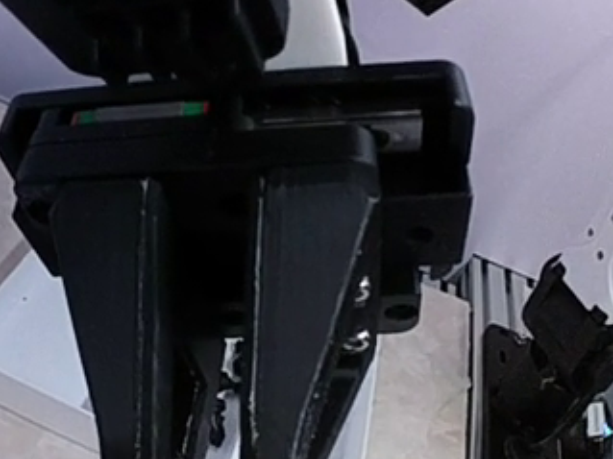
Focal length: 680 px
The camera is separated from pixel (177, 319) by 12 cm.
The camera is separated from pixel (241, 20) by 8 cm.
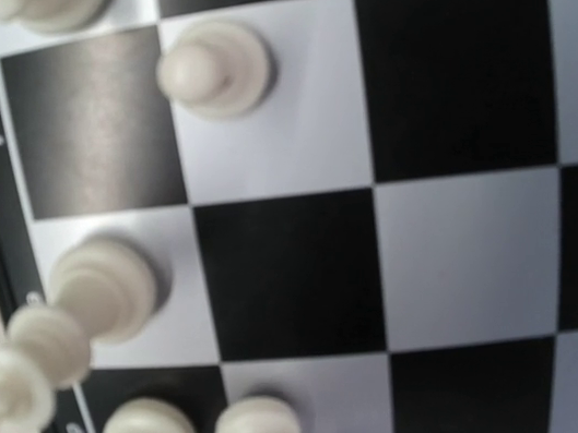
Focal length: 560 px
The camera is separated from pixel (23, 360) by 6 cm.
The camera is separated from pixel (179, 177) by 9 cm.
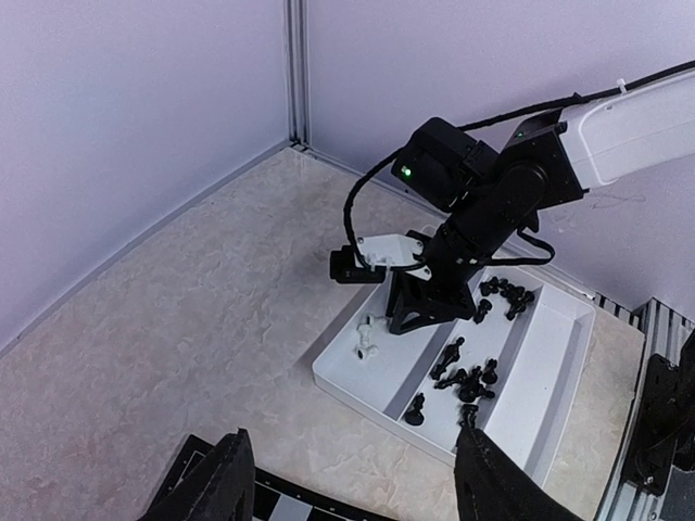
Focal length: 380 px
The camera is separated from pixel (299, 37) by 61 cm.
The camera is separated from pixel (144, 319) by 44 cm.
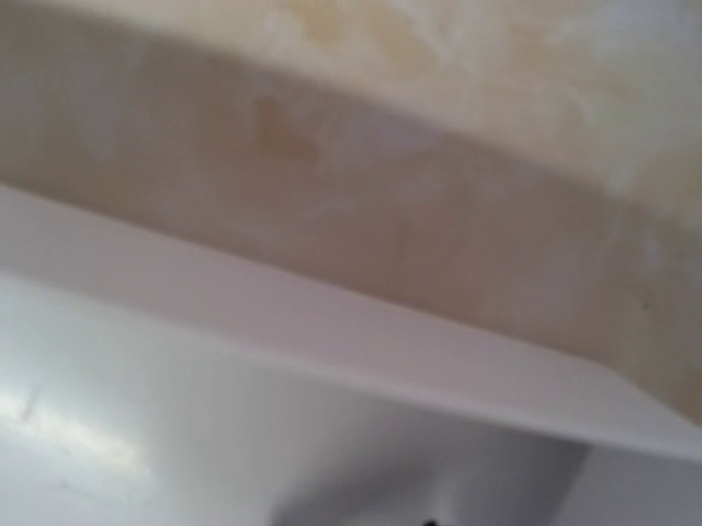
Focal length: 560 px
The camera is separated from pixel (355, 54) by 8 cm.
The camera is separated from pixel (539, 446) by 9 cm.
